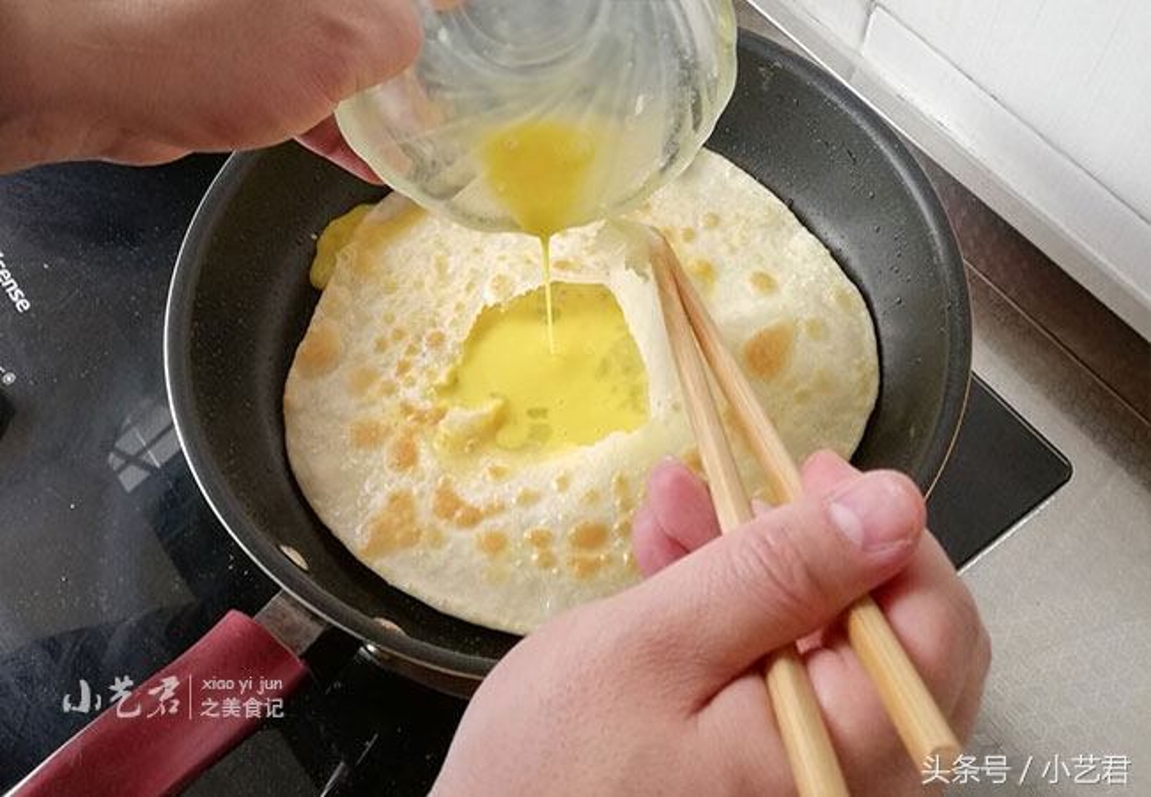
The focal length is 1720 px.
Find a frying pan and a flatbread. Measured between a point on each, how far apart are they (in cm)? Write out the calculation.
Frying pan: at (278, 298), depth ≈ 65.2 cm
Flatbread: at (576, 491), depth ≈ 60.1 cm
Gap across the image ≈ 13.3 cm
Depth gap = 65.2 − 60.1 = 5.1 cm
Straight-line distance = √(gap across the image² + depth gap²) = √(13.3² + 5.1²) = 14.2 cm
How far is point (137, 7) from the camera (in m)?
0.467
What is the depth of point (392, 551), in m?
0.598
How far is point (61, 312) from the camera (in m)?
0.673
